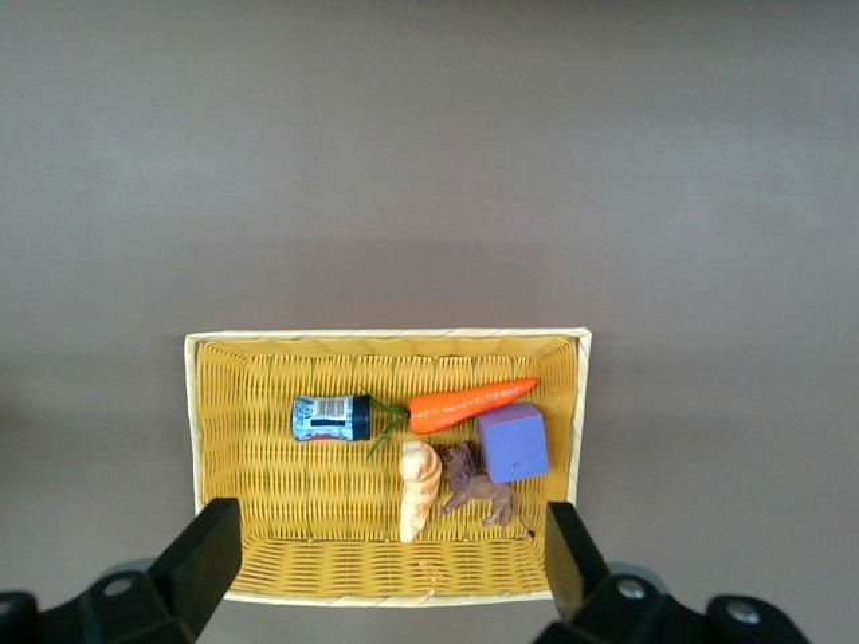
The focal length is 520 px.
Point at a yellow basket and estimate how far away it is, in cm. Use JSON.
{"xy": [320, 503], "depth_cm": 57.9}
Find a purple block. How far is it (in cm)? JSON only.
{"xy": [512, 430], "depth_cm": 51.4}
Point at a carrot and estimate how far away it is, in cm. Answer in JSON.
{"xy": [431, 412], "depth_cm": 53.6}
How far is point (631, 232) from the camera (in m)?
0.553
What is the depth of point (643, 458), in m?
0.590
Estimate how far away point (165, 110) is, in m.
0.513
